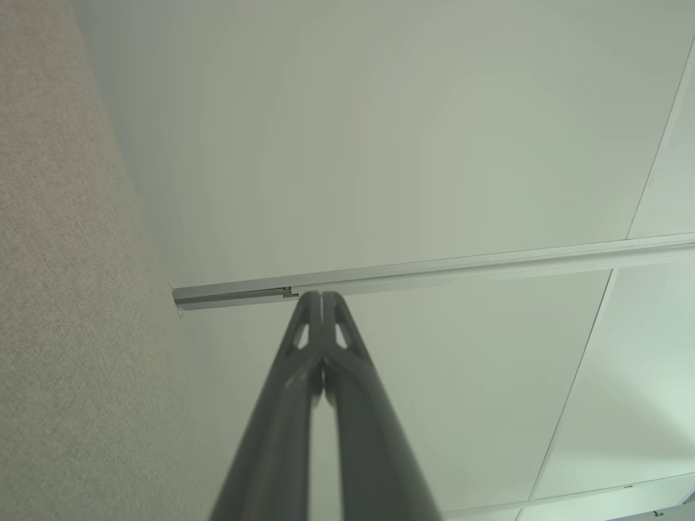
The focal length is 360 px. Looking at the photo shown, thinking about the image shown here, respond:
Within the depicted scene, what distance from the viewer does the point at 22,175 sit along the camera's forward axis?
0.20m

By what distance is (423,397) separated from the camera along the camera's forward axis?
3.262ft

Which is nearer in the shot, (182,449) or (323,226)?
(182,449)

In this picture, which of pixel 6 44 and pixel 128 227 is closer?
pixel 6 44

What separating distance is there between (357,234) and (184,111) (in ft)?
1.28

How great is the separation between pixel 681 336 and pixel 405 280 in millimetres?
886

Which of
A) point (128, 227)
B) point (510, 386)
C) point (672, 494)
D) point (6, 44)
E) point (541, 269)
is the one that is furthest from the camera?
point (672, 494)

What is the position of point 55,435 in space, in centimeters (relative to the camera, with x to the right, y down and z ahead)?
(-17.3, 10.4, 19.0)

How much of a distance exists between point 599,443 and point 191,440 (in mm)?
1430

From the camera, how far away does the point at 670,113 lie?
714 millimetres

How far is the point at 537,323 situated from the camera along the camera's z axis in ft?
3.08

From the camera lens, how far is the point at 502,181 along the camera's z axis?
0.74 metres

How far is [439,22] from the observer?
0.59 metres

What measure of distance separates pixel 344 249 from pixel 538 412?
0.85 metres

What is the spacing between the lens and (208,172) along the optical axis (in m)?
0.64

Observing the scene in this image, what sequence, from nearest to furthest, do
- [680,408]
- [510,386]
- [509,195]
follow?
[509,195]
[510,386]
[680,408]

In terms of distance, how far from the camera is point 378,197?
2.345 feet

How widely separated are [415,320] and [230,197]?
51.8 cm

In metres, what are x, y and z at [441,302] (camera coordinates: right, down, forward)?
(0.229, 0.100, 0.863)

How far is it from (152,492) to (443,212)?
66.5cm

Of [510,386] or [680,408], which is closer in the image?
[510,386]

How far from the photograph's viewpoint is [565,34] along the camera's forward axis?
2.037ft

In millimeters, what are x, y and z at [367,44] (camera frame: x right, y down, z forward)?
(33, -357, 591)
